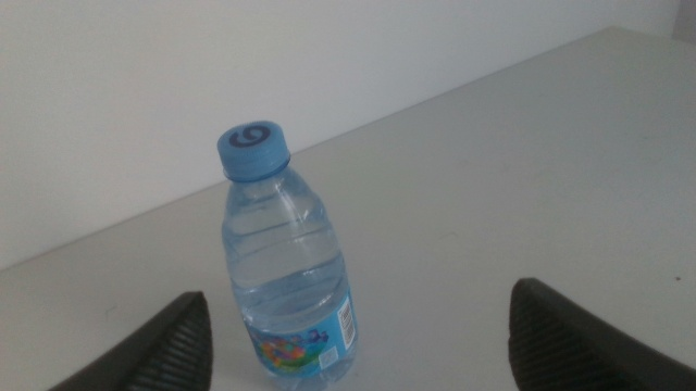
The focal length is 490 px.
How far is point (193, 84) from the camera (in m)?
0.445
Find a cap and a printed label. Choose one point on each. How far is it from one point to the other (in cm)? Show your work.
Cap: pixel (252, 147), depth ≈ 22.9 cm
Printed label: pixel (298, 353), depth ≈ 28.2 cm
Difference across the image ≈ 11.4 cm
Depth difference = 28.2 - 22.9 = 5.3 cm
Distance = √(difference across the image² + depth difference²) = √(11.4² + 5.3²) = 12.6 cm
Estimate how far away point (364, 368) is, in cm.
31.1
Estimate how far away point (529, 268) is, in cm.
36.0
